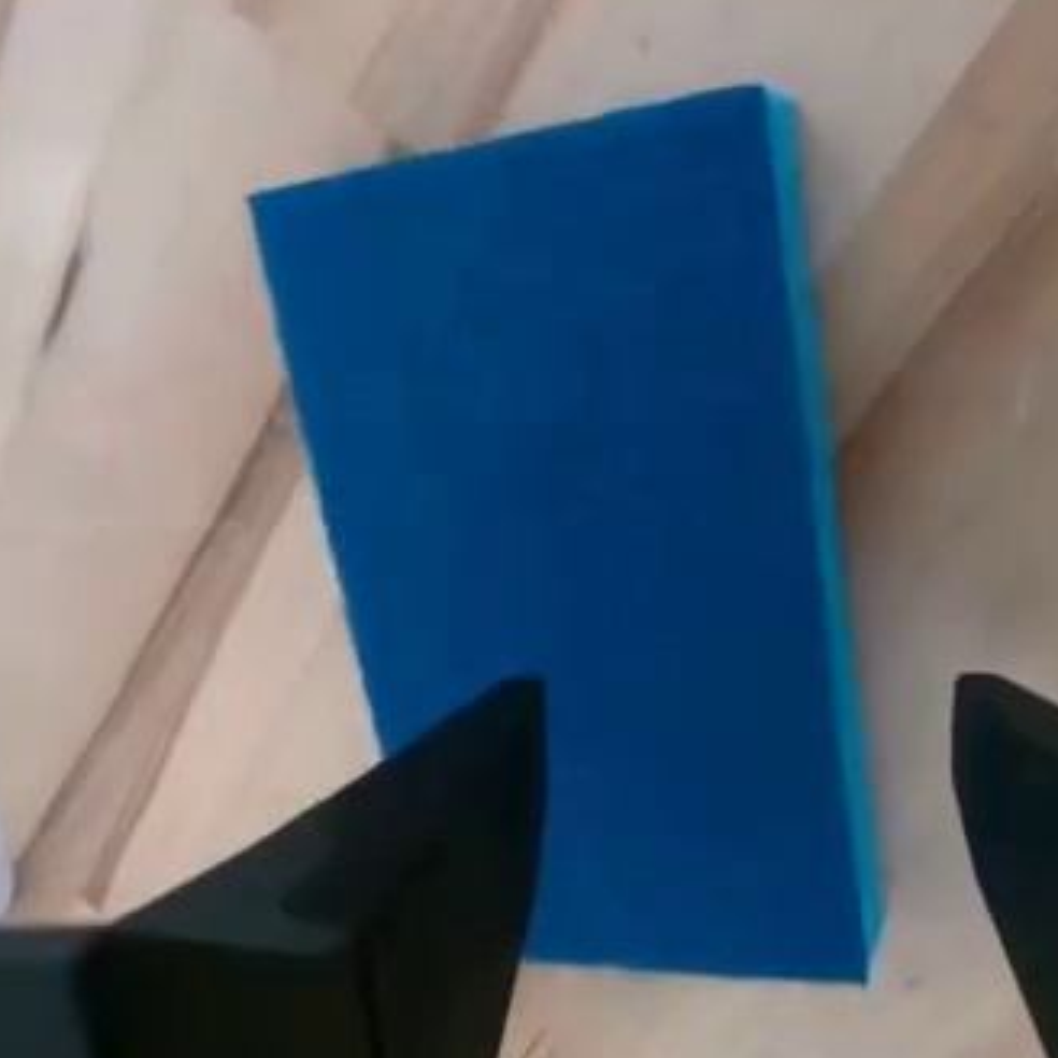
- What's the real length of the blue sponge seen at (543,285), longest dimension?
- Probably 10.1 cm.
